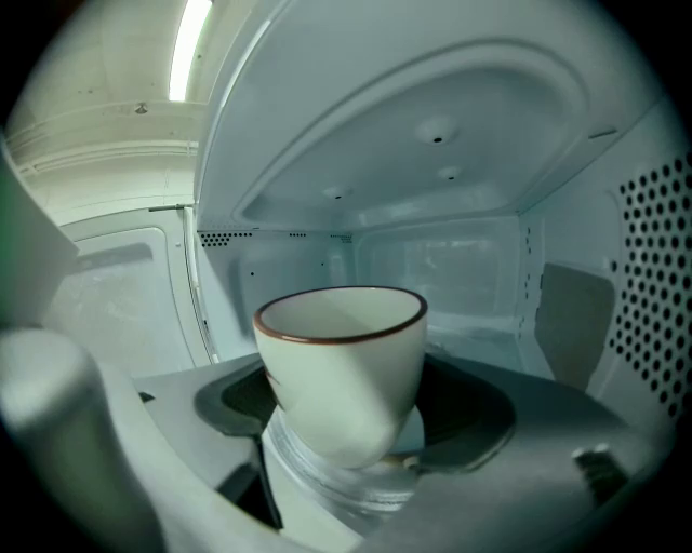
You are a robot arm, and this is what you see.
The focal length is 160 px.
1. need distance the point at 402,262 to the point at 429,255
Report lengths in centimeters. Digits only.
4.8
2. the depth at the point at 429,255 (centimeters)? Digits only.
23.9
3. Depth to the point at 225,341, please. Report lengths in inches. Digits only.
6.1
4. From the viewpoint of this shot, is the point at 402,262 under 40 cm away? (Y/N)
Y
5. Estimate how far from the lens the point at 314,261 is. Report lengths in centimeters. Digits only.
27.5
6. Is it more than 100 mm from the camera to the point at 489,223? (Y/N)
Y
